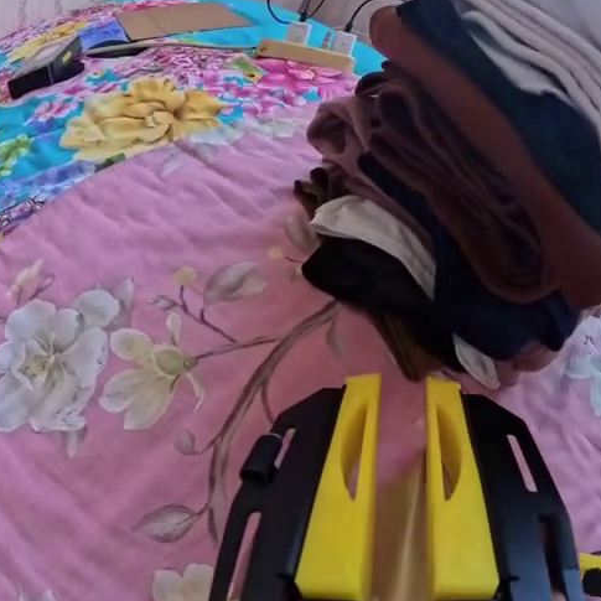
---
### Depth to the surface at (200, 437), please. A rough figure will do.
8 inches.

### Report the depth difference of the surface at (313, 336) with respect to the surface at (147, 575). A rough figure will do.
4 inches.

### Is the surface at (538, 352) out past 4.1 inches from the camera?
Yes.

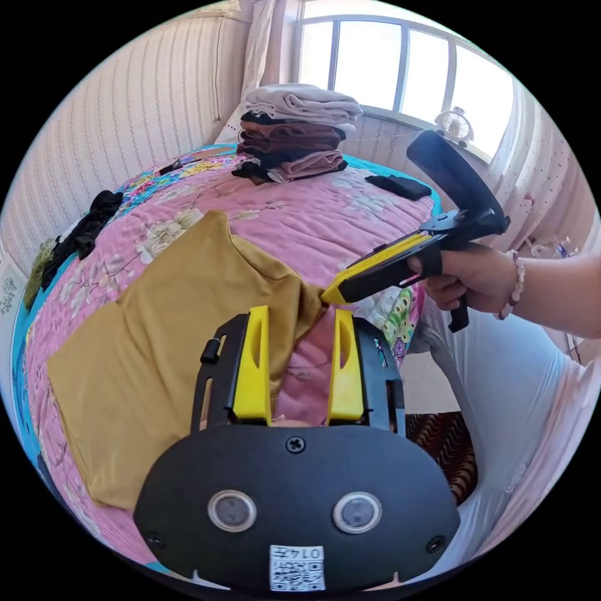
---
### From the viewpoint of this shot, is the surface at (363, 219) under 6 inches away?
No.

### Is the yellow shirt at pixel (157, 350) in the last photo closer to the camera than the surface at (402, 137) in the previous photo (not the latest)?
Yes.

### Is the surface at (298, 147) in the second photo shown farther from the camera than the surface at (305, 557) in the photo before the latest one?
Yes.

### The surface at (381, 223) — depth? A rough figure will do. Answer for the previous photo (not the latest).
11 inches.

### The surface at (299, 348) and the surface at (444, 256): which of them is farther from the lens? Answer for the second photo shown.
The surface at (299, 348).

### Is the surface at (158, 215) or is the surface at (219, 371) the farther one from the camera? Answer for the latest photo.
The surface at (158, 215).

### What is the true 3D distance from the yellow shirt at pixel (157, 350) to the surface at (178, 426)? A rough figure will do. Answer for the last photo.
3 inches.

